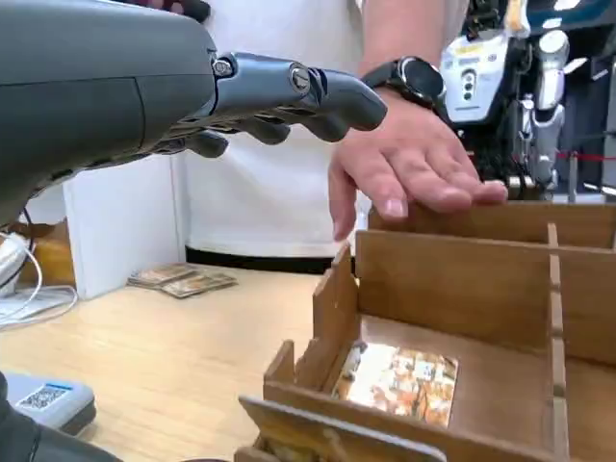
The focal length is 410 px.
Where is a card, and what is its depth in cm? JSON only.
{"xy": [397, 380], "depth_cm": 19.2}
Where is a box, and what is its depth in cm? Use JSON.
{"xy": [556, 409], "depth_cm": 12.4}
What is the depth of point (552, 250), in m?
0.181
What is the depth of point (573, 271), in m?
0.177
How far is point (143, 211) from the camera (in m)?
0.580
